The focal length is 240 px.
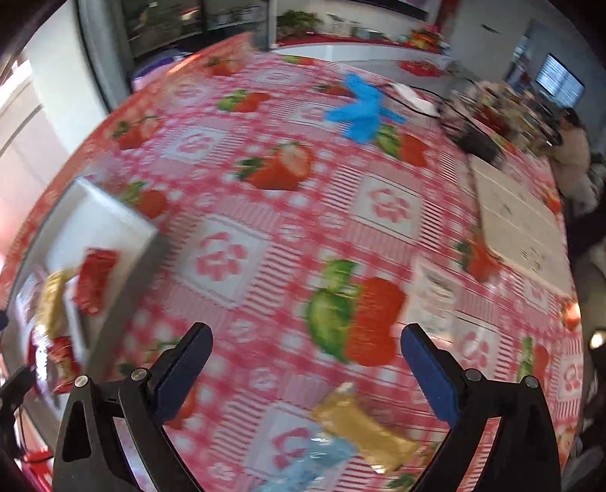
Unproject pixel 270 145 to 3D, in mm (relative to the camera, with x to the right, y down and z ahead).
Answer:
(-38, -120, 260)

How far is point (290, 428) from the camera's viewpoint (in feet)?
0.437

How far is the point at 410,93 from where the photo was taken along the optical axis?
1.133 feet

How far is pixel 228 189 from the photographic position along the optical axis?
0.740ft

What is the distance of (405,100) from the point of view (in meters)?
0.351

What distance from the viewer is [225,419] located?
13.2 centimetres

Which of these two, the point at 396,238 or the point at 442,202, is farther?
the point at 442,202

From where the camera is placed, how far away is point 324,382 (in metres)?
0.151

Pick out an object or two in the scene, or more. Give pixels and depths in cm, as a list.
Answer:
- gold packet (365, 432): 12.1 cm

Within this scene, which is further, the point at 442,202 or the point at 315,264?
the point at 442,202

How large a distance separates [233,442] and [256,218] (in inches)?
7.53

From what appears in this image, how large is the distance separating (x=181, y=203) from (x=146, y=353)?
14.8 cm

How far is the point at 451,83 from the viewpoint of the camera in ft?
6.680

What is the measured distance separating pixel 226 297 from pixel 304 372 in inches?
3.29

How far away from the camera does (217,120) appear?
11.26 inches

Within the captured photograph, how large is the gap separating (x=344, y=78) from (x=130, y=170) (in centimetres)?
41.3

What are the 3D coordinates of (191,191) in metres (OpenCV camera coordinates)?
(-0.117, -0.058, 0.223)
